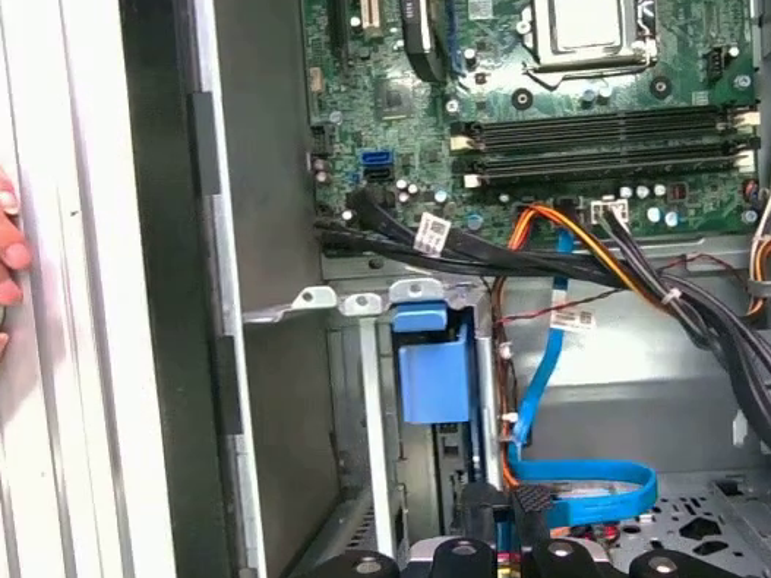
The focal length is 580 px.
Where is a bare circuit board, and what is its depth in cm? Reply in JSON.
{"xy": [495, 69], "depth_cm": 32.2}
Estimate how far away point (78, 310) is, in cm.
37.0
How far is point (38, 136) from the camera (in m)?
0.36
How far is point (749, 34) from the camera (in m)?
0.31
